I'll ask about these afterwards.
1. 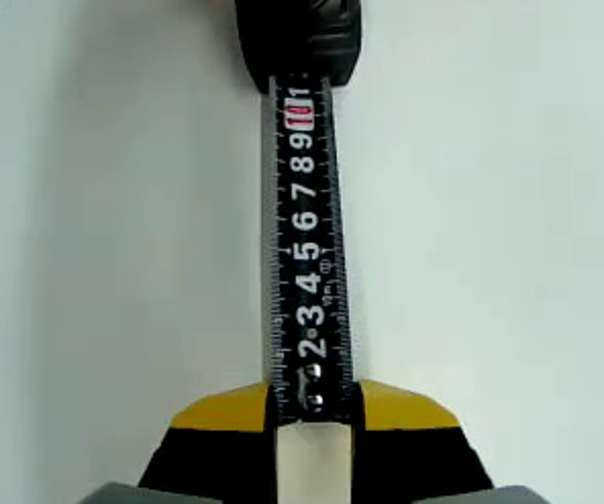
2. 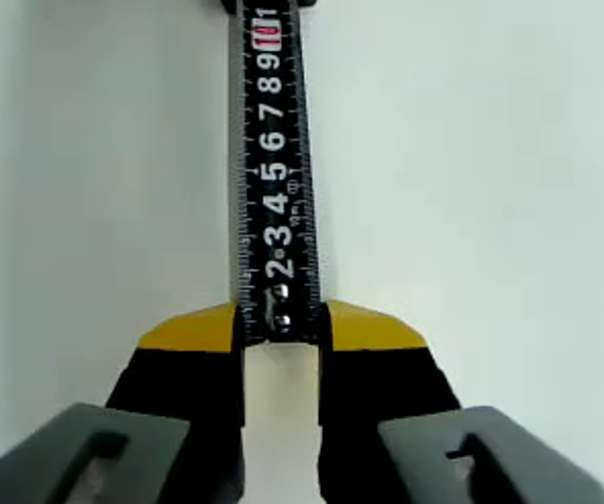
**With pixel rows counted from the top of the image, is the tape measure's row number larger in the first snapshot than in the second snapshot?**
Yes.

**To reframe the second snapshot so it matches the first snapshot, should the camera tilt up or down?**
Up.

